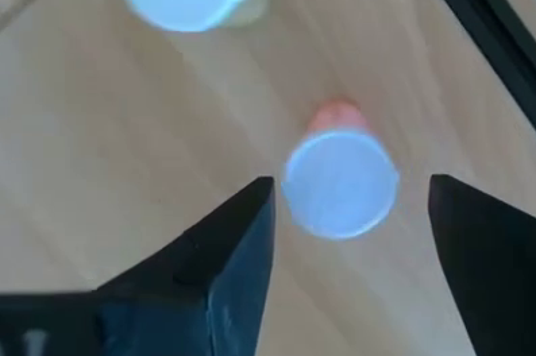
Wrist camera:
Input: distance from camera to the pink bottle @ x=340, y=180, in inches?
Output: roughly 4.0 in
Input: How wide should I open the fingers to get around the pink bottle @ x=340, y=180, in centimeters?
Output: roughly 2.7 cm
